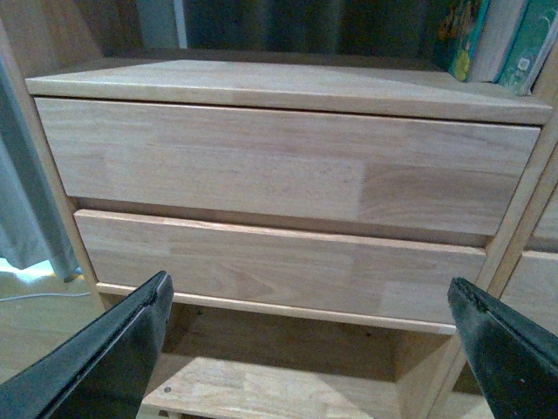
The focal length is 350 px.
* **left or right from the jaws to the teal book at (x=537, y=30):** Right
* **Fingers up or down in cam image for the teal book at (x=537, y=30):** Up
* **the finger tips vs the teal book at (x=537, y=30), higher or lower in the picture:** Lower
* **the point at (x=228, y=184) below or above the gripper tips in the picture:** Above
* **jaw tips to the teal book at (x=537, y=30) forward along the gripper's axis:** 31.6 centimetres
